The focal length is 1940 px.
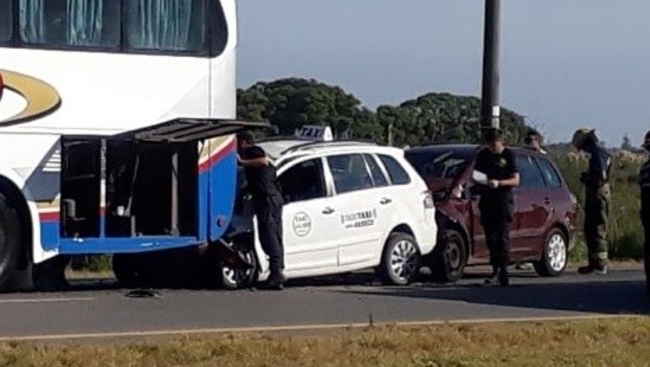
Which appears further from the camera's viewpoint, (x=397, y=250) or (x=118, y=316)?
(x=397, y=250)

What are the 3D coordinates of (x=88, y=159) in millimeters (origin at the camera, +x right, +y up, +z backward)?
(-2465, 253, -20165)

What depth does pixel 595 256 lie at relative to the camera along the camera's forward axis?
2530cm

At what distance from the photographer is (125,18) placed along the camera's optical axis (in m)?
20.3

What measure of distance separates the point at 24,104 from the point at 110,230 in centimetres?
176

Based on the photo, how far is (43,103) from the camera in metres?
19.5

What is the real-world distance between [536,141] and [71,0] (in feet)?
27.3

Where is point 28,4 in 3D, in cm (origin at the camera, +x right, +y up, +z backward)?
(-297, 179, -1938)

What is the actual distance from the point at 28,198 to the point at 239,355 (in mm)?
6389

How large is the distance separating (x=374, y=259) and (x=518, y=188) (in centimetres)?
311

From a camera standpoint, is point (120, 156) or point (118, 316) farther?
point (120, 156)

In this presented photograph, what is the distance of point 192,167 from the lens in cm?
2093

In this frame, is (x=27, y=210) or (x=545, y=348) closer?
(x=545, y=348)

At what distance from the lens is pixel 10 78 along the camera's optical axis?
19186 millimetres

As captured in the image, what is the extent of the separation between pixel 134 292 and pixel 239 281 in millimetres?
1450

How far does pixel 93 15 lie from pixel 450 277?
5.43m

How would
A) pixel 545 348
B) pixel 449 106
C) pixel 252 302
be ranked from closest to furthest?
pixel 545 348 → pixel 252 302 → pixel 449 106

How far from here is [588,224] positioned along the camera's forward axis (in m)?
25.2

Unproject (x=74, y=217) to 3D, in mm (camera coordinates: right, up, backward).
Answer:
(-2599, -353, -20085)

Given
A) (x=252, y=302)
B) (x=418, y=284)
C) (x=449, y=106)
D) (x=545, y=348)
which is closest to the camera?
(x=545, y=348)

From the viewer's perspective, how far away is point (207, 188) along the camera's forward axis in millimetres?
21044

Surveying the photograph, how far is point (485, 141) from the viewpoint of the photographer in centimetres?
2377

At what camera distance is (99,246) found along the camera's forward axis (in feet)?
66.3
